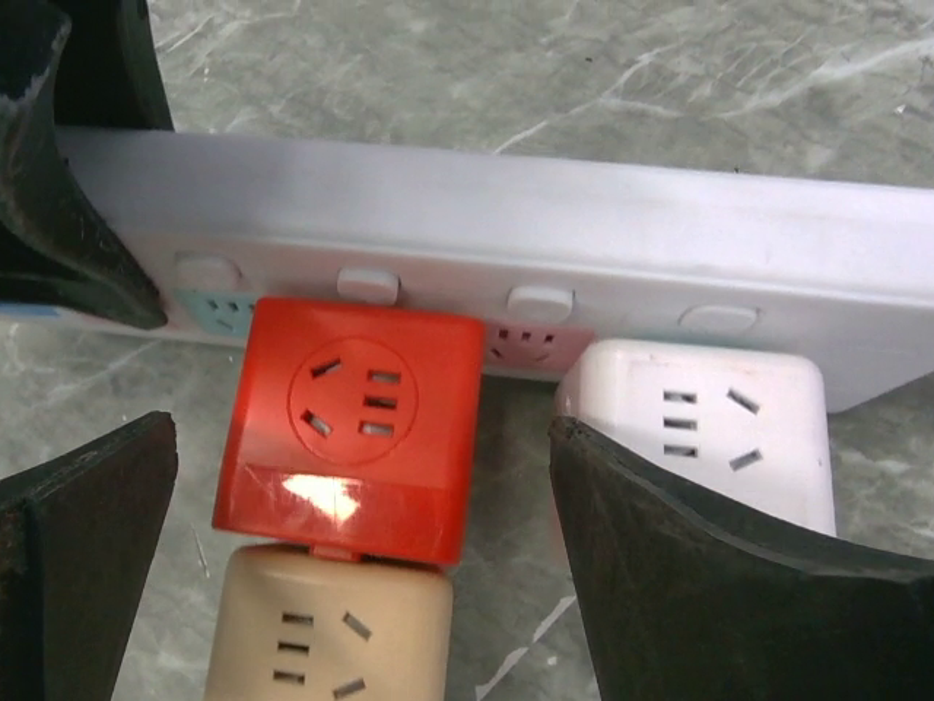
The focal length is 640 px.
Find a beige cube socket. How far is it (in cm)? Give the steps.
Position in the image: (332, 627)
Edges: (218, 622), (450, 622)
Apparent size = 450 − 218 = 232 px
Real size ≈ 5.4 cm
Depth = focal length × real size ÷ apparent size = 640 × 5.4 ÷ 232 = 14.9 cm
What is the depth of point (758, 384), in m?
0.15
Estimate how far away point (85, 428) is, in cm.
25.7
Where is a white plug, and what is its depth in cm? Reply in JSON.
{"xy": [718, 409], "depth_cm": 15.0}
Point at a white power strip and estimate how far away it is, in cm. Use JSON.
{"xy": [825, 270], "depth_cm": 13.2}
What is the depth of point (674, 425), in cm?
15.2
